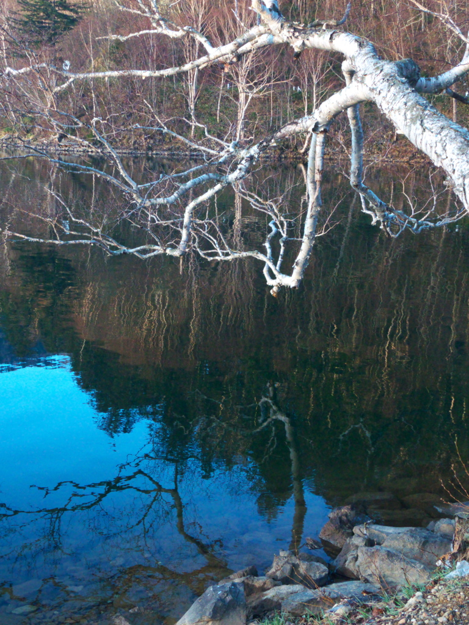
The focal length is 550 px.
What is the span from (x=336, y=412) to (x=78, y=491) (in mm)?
3852

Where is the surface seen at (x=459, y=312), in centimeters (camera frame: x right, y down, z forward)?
(499, 1, 1208)

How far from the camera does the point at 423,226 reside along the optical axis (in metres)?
5.54

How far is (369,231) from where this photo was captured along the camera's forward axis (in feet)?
61.8

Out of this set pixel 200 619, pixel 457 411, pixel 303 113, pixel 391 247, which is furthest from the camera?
pixel 303 113

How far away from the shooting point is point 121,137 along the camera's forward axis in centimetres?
3700

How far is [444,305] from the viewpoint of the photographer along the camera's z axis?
12461mm

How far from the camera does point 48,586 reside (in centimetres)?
472

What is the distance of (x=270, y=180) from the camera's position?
81.7 ft

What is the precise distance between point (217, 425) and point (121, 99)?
16.6 metres

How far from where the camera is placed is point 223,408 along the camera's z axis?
805cm

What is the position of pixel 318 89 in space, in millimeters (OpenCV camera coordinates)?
(5304, -14099, 34438)

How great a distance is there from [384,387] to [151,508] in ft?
14.7

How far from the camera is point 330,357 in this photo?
32.1 feet

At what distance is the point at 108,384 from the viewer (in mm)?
8516

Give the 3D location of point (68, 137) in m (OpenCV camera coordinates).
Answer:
(-1.42, -1.49, 4.64)

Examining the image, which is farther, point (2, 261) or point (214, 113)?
point (214, 113)

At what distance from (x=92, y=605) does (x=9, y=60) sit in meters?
13.5

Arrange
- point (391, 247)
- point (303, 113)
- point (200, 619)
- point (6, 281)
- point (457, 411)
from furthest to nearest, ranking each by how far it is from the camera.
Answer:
point (303, 113) > point (391, 247) > point (6, 281) > point (457, 411) > point (200, 619)

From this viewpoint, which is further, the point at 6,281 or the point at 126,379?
the point at 6,281

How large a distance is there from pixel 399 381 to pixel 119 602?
5.97 metres

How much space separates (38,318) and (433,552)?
28.1ft

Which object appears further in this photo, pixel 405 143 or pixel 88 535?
pixel 405 143
